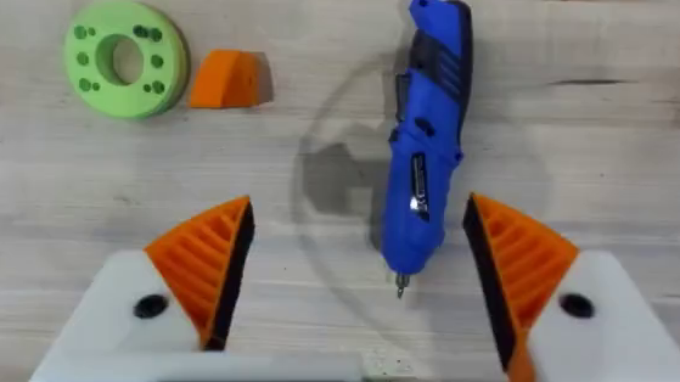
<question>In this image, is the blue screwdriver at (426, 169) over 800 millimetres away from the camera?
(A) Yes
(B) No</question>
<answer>B</answer>
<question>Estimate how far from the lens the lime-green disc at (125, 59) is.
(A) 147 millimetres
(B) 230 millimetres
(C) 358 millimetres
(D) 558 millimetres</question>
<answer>C</answer>
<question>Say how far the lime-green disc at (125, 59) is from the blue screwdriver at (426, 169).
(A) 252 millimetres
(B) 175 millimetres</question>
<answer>A</answer>
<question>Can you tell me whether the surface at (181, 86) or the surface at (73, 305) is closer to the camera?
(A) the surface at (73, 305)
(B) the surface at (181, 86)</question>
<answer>B</answer>
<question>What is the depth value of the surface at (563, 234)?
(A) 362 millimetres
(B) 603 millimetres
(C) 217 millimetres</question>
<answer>A</answer>
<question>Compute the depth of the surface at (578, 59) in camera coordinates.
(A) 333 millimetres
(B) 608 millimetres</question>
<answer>A</answer>
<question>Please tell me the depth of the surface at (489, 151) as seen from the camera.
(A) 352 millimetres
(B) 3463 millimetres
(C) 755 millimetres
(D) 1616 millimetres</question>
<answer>A</answer>
